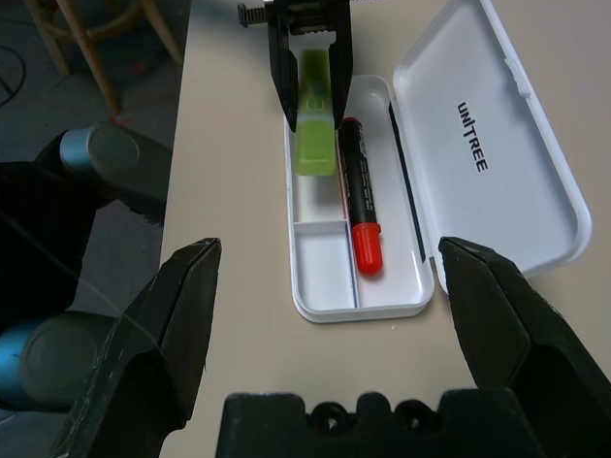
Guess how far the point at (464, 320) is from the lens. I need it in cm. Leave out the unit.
10.3
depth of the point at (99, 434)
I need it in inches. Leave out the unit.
2.4
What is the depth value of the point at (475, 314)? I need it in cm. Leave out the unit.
9.7
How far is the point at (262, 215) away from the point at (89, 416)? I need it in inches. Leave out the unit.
8.4
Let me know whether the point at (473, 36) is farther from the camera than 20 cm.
yes
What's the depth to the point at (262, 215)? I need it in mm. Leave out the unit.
273
